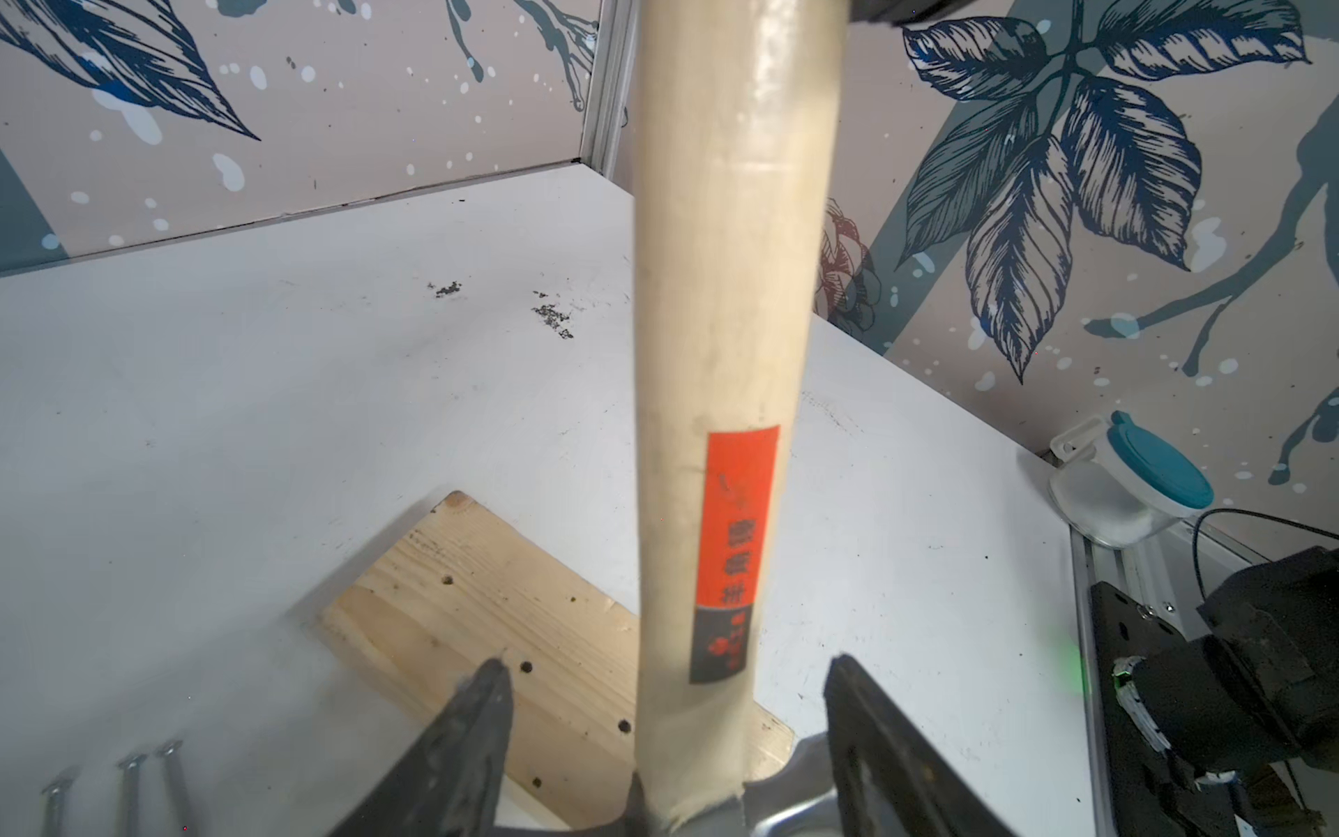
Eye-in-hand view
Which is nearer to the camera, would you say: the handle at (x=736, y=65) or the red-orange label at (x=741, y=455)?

handle

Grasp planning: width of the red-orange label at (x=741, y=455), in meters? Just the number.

0.013

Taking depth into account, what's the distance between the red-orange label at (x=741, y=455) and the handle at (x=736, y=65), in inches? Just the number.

2.2

